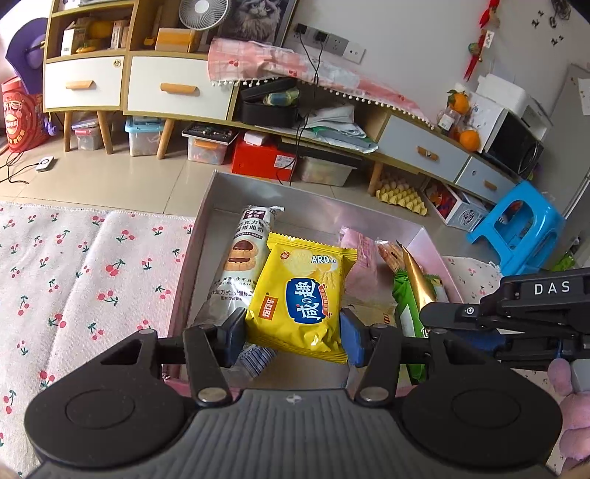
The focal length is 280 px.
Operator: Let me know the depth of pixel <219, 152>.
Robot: 92.0 centimetres
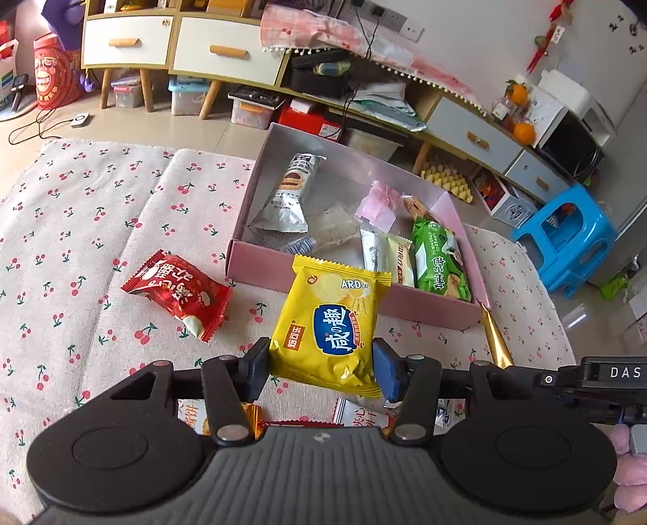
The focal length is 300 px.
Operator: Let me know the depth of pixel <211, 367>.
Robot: 9.3 centimetres
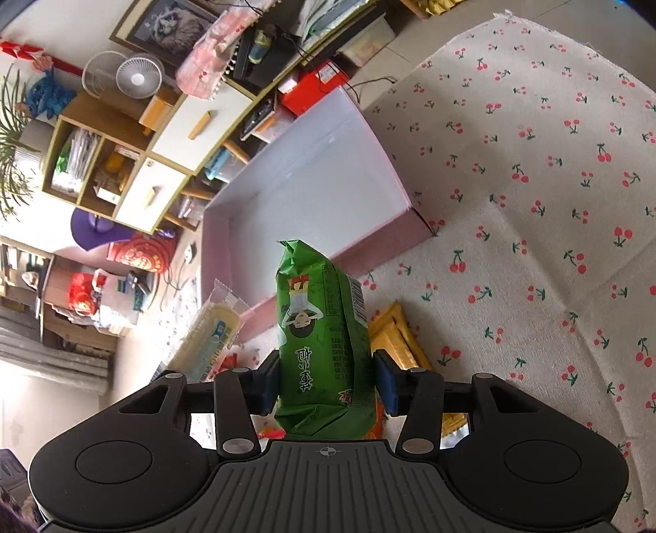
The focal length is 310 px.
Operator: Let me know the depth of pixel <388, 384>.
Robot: 10.1 centimetres
